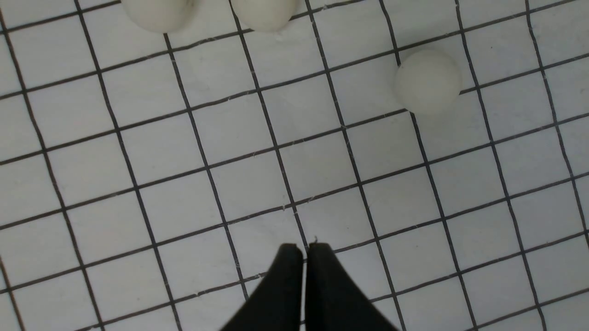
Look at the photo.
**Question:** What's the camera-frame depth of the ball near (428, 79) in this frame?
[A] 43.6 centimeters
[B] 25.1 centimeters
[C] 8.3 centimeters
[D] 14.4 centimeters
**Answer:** B

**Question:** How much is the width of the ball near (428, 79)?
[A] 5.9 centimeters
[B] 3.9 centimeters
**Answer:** B

